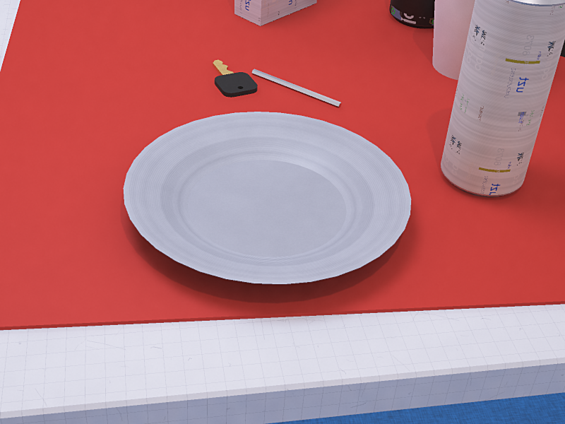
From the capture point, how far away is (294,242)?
0.475 m

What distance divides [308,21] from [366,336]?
1.178ft

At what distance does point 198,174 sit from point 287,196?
57 millimetres

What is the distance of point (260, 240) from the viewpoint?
0.475 metres

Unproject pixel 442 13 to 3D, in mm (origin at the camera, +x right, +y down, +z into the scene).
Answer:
(118, -146, 621)

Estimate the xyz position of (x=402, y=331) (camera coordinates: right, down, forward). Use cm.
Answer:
(6.2, 6.1, 43.4)

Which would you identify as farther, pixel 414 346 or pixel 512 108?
pixel 512 108

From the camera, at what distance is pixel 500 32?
0.459m

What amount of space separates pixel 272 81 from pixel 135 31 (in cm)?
13.2

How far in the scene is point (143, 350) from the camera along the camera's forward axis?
0.414 meters

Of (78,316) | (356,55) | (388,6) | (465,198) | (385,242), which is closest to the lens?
(78,316)

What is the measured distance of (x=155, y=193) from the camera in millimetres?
490

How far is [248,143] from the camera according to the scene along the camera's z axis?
54.2 cm

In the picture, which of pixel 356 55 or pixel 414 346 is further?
pixel 356 55

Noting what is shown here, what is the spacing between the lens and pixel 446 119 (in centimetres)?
59.9

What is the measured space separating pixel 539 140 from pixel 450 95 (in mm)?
77

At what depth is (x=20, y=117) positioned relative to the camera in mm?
568

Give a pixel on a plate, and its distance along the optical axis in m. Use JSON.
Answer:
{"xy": [267, 198], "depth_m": 0.506}
